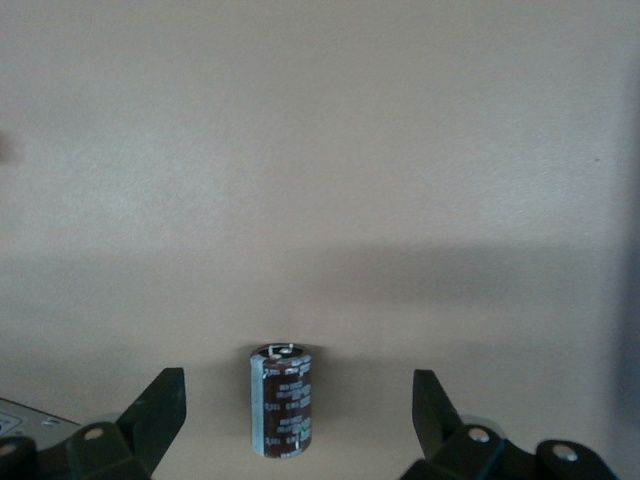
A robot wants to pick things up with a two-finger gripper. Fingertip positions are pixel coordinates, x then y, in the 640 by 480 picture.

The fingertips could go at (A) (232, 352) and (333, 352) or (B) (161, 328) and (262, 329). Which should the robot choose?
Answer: A

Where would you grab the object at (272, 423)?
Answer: [[236, 390], [331, 389]]

